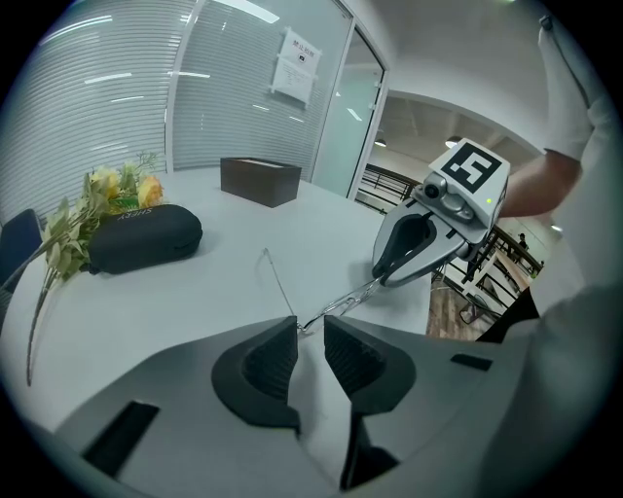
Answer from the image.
What is the direct line distance between the surface at (210, 128) and the hinge @ (305, 323)? Report lengths in centimetres.
Roughly 97.0 cm

Please estimate how far the surface at (346, 309) lies from the surface at (415, 310). Report lengths in centimetres.
Roughly 11.1 cm

Which has more distance from the camera: the surface at (256, 222) or the surface at (346, 309)?
The surface at (256, 222)

How far away does the hinge @ (305, 323) sit from the point where this was shot? Report lengths in centimetres.
Roughly 14.2 cm

Which has more distance from the camera: the surface at (210, 128) or the surface at (276, 121)?
The surface at (276, 121)

How far does the surface at (369, 125) sit from the surface at (276, 121)? Report lengths in centimetres.
Roughly 167.5 cm

